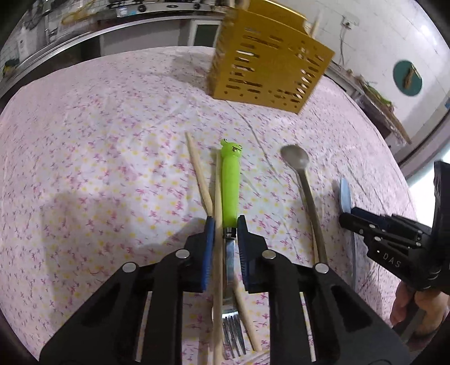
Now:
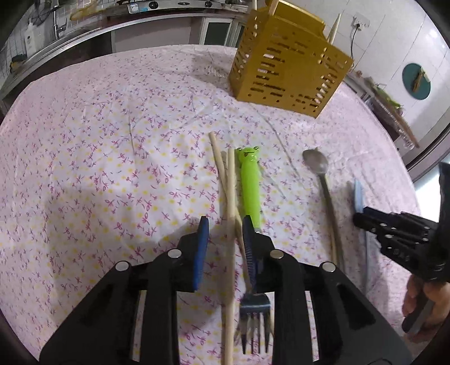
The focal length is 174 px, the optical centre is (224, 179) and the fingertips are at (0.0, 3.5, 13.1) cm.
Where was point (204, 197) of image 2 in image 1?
[171, 194]
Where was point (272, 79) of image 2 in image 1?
[248, 76]
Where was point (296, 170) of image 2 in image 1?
[272, 166]
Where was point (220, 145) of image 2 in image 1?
[194, 143]
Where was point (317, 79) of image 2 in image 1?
[296, 74]
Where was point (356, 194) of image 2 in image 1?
[342, 192]
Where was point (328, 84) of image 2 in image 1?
[308, 78]
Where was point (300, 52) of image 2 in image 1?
[276, 46]
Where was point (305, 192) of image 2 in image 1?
[281, 189]
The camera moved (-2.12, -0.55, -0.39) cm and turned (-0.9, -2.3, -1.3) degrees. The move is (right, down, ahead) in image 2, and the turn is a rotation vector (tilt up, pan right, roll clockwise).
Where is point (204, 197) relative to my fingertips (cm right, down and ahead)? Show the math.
In image 1: (171, 194)
Lens distortion: small
With the camera's turn undone = (171, 194) rotated by (0.9, 2.3, 1.3) degrees = (178, 190)
Parallax in x = 178 − 204 = -26 px
Pixels from centre = 178 − 224 = -46 px
Depth = (focal length × move right − pixels from centre × move ahead) / parallax = (174 × (-2.12) − (-46) × (-0.39)) / (-26) = (-368.88 − 17.94) / (-26) = -386.82 / (-26) = 14.9 cm
Right of the camera = (x − centre x) × depth / focal length = (204 − 224) × 14.9 / 174 = -1.7 cm
Down from the camera = (y − centre y) × depth / focal length = (197 − 179) × 14.9 / 174 = 1.5 cm
Offset = (right, down, depth) − fingertips = (-1.7, 1.5, 14.9) − (0.0, 3.5, 13.1) = (-1.7, -2.0, 1.8) cm
If I closed now, would that point be between the fingertips? no
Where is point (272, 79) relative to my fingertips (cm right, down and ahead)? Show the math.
In image 1: (248, 76)
Lens distortion: too large to triangulate
Depth ≈ 19.7 cm
Right of the camera ≈ 6.3 cm
Down from the camera ≈ -13.1 cm
Offset = (right, down, depth) − fingertips = (6.3, -13.1, 19.7) − (0.0, 3.5, 13.1) = (6.3, -16.6, 6.6) cm
If I closed now, would that point be between the fingertips? no
